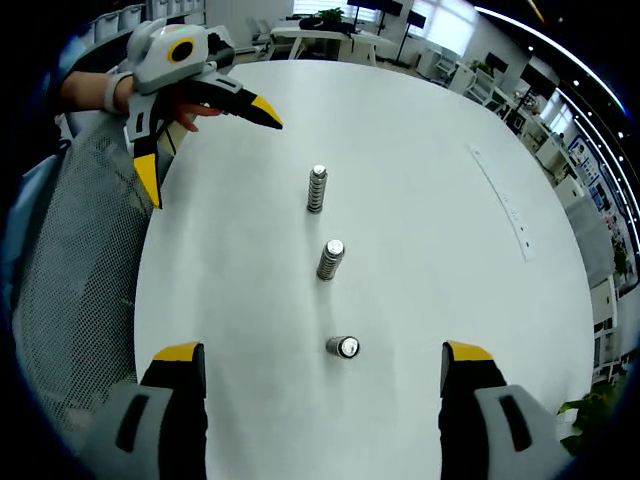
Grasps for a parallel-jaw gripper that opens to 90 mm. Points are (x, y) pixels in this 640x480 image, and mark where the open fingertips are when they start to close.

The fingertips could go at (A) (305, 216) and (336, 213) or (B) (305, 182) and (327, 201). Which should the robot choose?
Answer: B

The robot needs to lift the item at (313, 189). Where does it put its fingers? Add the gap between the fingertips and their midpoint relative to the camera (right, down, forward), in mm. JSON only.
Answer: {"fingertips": [[298, 189], [334, 194]], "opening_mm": 37, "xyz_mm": [-7, -56, 207]}

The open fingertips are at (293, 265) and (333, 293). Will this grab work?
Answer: No

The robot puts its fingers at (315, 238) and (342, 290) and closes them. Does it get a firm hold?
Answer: Yes

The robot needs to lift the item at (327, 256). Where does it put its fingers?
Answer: [[308, 256], [349, 271]]

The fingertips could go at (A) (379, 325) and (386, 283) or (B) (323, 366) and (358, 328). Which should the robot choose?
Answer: B

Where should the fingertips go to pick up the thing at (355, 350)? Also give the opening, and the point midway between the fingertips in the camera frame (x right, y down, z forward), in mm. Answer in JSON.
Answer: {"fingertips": [[335, 369], [344, 323]], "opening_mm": 37, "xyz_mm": [12, 75, 147]}

